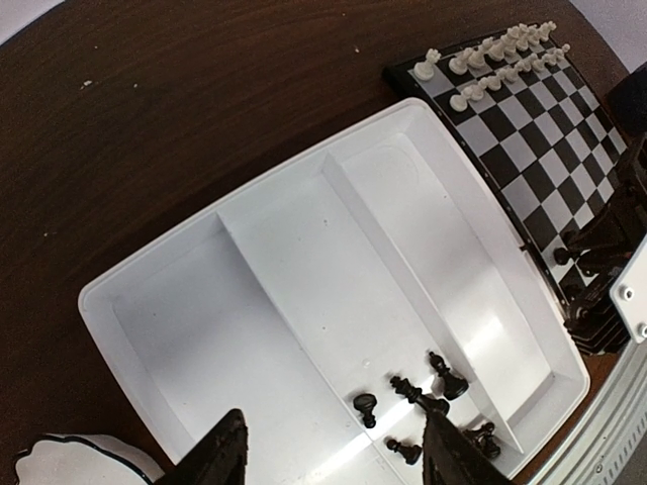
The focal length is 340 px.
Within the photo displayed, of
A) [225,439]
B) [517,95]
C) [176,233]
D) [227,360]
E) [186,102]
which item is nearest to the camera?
[225,439]

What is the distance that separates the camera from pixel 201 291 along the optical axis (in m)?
0.21

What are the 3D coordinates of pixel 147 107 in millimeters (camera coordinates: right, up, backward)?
(-151, 118, -233)

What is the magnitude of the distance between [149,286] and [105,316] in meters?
0.04

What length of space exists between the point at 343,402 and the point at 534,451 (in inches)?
5.89

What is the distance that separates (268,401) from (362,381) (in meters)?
0.06

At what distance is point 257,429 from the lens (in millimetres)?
200

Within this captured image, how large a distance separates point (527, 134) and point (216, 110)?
0.28 m

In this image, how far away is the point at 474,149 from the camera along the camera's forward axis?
25.6cm

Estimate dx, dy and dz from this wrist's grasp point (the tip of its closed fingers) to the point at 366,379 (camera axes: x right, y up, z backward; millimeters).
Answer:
(22, -33, -126)

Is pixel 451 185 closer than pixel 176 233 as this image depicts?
No

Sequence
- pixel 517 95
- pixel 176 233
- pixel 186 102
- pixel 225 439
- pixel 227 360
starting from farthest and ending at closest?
pixel 517 95, pixel 186 102, pixel 227 360, pixel 176 233, pixel 225 439

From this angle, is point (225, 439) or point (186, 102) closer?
point (225, 439)

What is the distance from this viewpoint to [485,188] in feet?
0.72

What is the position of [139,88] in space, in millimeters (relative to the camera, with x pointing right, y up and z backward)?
(-164, 139, -235)

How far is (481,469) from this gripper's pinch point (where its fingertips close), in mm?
46

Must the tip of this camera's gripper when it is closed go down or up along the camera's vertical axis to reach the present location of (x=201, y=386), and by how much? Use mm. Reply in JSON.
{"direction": "down", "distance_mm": 35}

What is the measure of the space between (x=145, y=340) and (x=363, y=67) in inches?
11.04

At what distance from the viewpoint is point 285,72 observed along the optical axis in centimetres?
25.9

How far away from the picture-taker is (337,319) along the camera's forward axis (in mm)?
224

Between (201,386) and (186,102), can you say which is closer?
(201,386)

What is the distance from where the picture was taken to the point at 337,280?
22.9 centimetres

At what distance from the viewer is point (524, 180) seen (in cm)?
25.9

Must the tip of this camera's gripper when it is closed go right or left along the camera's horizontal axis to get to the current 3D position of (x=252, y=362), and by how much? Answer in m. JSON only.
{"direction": "left", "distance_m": 0.053}

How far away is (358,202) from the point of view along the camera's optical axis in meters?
0.22

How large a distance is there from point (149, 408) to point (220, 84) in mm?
244

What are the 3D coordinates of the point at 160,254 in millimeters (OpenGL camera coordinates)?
(-105, -1, -190)
